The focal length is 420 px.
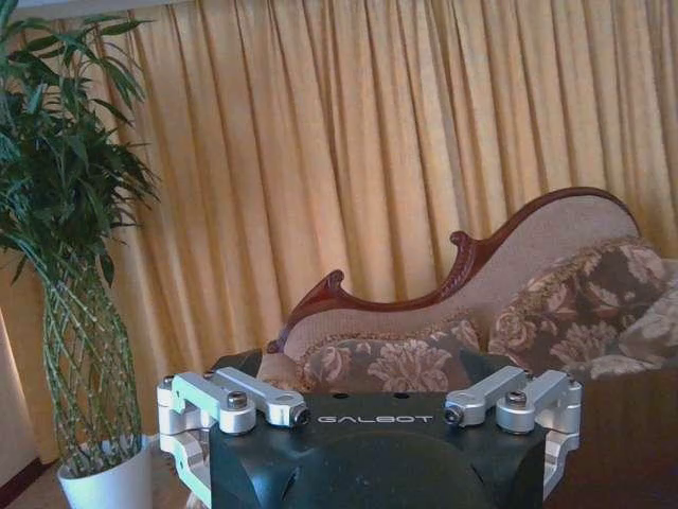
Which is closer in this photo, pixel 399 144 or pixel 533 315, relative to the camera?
pixel 533 315

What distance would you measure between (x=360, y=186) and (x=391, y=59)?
0.69m

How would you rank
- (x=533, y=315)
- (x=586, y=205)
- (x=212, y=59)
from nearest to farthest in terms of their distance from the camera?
1. (x=533, y=315)
2. (x=586, y=205)
3. (x=212, y=59)

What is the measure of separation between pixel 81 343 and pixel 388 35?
6.810 ft

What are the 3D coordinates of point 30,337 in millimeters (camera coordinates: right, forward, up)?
(-1700, 2270, -427)

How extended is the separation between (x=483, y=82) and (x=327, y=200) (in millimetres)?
1079

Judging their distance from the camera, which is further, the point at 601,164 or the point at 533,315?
the point at 601,164

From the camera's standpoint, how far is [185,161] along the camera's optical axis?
7.304 ft

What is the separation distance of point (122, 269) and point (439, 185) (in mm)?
1770

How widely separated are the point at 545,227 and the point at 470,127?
0.81 metres

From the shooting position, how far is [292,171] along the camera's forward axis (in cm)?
227.5

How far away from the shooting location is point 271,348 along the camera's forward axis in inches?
70.12

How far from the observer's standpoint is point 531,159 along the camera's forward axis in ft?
7.76

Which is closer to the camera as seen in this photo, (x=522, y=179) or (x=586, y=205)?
(x=586, y=205)

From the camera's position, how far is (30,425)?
229.2cm

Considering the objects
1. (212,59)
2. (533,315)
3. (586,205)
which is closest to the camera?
(533,315)

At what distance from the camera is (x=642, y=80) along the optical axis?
7.657ft

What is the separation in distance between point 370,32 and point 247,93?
73.8cm

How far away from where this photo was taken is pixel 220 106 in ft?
7.27

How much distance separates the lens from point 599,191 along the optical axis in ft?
5.95

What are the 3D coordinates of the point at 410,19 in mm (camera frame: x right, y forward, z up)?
(375, 2217, 1284)

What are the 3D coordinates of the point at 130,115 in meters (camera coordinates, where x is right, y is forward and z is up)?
(-1.103, 2.184, 0.762)

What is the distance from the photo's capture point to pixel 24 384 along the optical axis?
7.446ft
